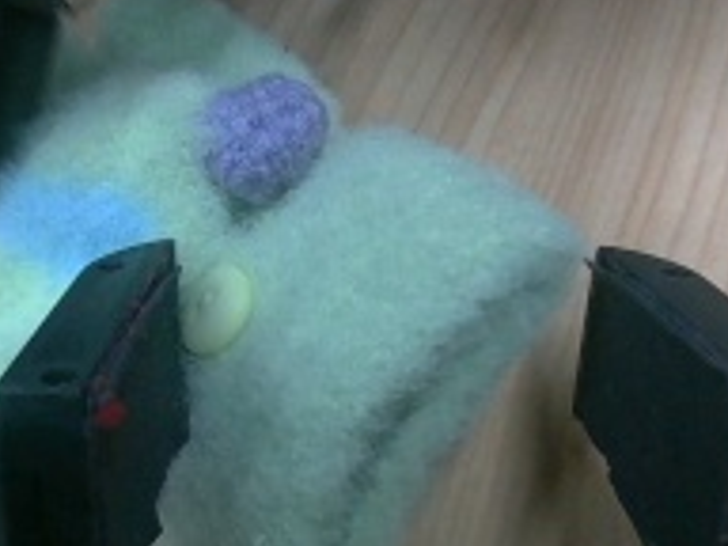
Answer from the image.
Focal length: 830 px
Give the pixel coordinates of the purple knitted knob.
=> (263,142)
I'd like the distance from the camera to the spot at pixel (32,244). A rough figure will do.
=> roughly 0.11 metres
